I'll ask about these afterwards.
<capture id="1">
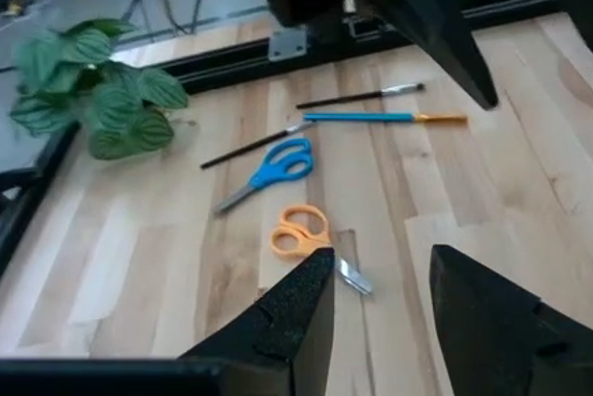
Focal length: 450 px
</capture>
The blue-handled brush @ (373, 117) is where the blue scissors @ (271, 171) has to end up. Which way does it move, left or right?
right
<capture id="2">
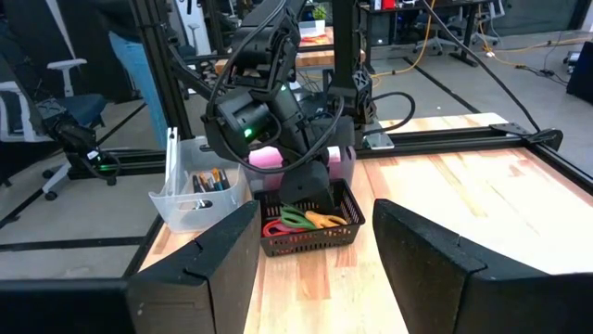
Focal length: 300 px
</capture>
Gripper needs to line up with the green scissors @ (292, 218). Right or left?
left
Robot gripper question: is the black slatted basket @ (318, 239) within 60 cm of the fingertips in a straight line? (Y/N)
Y.
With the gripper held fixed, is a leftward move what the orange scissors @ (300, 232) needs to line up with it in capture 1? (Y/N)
N.
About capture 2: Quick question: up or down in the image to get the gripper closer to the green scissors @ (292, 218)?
down
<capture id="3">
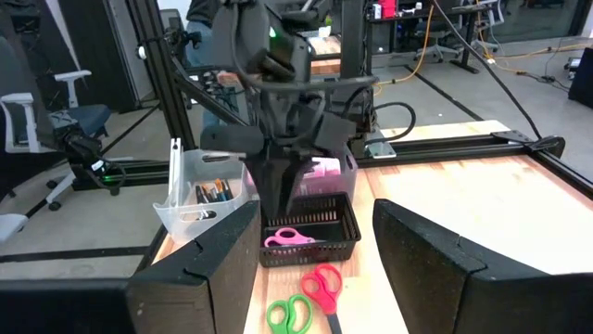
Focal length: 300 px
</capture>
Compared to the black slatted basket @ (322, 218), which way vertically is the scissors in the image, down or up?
down
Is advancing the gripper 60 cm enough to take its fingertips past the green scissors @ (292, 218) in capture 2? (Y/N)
Y.
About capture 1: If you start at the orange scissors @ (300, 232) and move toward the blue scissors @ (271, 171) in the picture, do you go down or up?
up
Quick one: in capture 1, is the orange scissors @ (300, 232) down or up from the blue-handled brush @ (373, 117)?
down
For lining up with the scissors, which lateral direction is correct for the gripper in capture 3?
right
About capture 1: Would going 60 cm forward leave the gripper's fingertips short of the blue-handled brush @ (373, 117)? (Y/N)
N.
